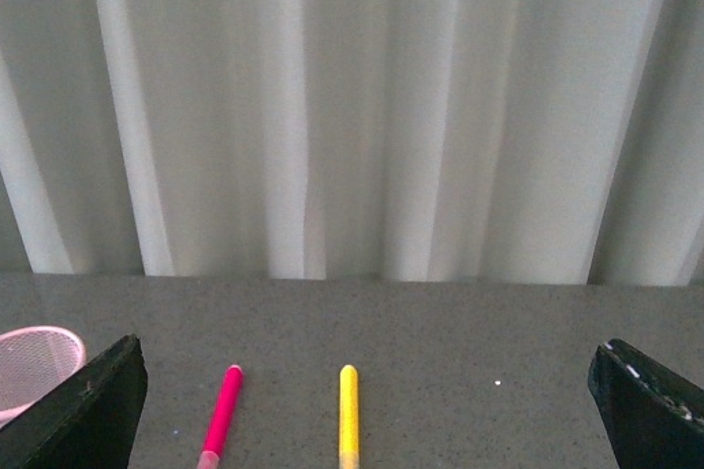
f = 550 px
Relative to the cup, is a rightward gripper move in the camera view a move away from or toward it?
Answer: away from
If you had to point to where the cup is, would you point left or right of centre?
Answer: left
